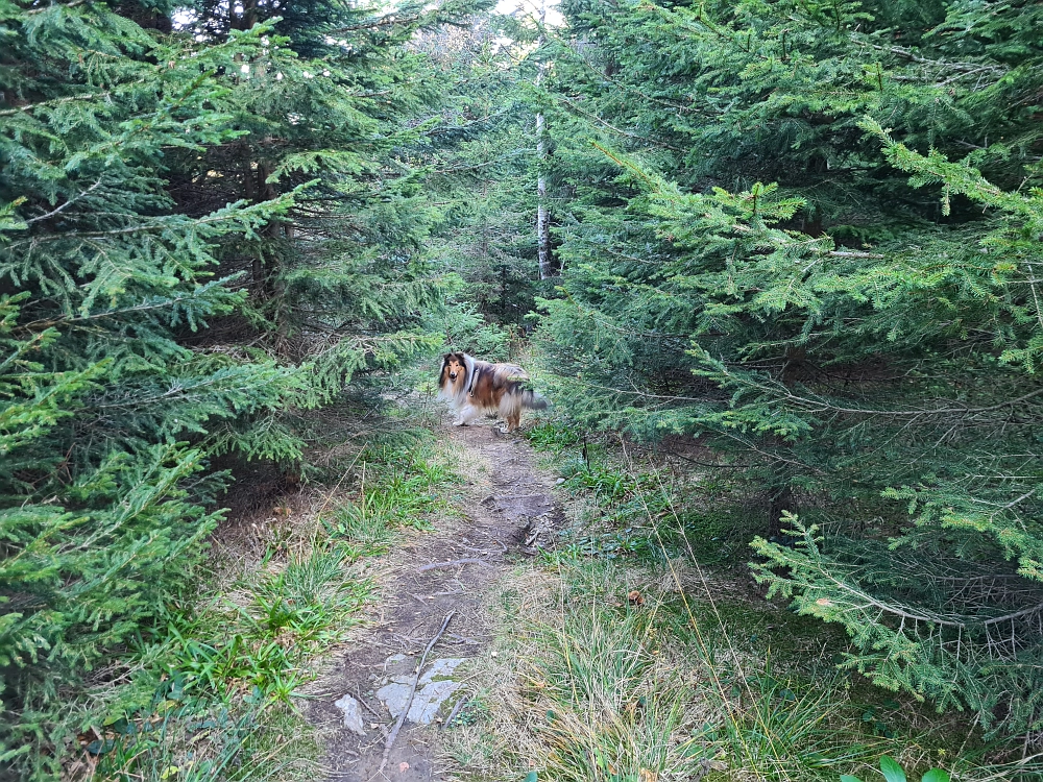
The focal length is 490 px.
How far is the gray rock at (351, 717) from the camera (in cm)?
317.0
